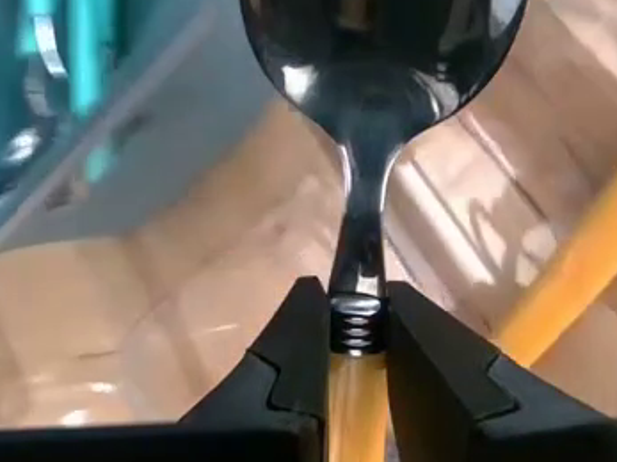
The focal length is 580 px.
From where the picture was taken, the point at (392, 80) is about 9.5cm away.
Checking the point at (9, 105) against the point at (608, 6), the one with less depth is the point at (608, 6).
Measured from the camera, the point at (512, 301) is 17.6cm away.
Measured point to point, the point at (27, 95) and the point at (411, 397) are 24.2cm apart.
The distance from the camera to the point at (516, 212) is 17.8cm.
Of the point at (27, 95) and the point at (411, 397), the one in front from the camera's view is the point at (411, 397).
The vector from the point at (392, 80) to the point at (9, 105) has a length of 21.9cm.
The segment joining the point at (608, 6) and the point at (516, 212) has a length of 6.8cm.
